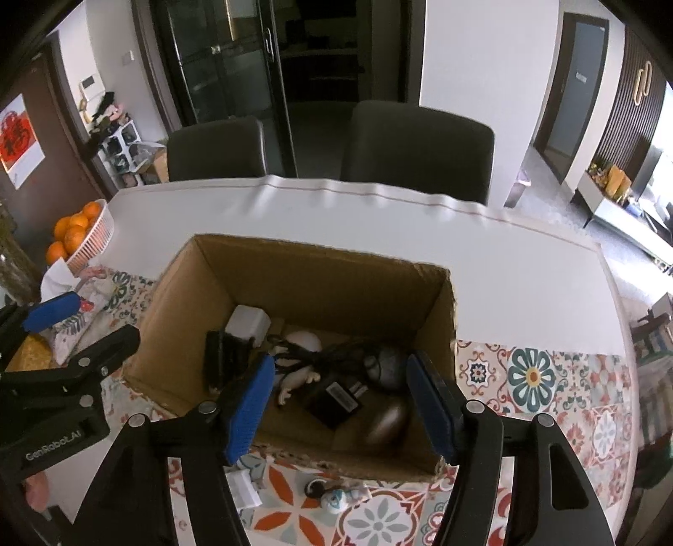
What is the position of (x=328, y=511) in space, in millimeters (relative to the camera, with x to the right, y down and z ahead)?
(-12, 223, 189)

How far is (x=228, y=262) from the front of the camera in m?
0.237

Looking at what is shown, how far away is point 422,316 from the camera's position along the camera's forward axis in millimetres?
239

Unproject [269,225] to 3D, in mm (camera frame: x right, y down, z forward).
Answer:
(-125, -113, 436)

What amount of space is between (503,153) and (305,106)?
2619mm

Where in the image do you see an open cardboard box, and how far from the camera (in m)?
(319, 269), 0.214 m

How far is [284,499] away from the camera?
0.699 feet

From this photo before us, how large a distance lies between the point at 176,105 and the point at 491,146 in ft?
5.945

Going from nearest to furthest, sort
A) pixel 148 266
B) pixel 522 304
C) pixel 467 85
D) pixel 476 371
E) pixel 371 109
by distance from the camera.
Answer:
pixel 476 371 → pixel 522 304 → pixel 148 266 → pixel 371 109 → pixel 467 85

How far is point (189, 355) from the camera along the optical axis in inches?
9.06

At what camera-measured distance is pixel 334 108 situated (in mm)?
2559

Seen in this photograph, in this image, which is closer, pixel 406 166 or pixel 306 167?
pixel 406 166

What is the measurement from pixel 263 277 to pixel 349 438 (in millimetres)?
190

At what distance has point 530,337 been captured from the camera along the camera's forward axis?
299 mm

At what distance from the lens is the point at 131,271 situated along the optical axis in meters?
0.401

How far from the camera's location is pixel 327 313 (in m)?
0.275

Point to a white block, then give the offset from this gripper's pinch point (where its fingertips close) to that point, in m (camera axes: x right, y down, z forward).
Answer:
[248, 324], offset (-0.108, 0.005, 0.159)

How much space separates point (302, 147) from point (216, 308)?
2132mm

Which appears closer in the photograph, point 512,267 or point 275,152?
point 512,267

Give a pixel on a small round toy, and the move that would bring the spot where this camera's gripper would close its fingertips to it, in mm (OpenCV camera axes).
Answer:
(334, 500), offset (-7, 173, 66)
